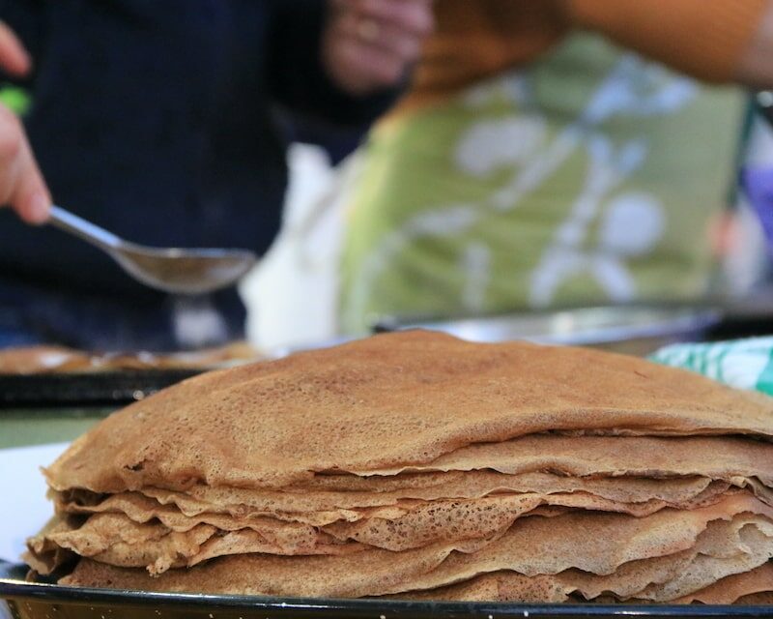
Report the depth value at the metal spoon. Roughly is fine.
roughly 0.81 metres
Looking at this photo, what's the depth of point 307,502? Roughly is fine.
roughly 0.53 metres
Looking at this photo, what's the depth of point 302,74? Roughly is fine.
roughly 1.06 metres
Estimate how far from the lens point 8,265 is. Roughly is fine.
roughly 0.98 metres
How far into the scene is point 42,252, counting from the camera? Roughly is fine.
roughly 0.98 metres
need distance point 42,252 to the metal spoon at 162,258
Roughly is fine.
roughly 0.20 metres
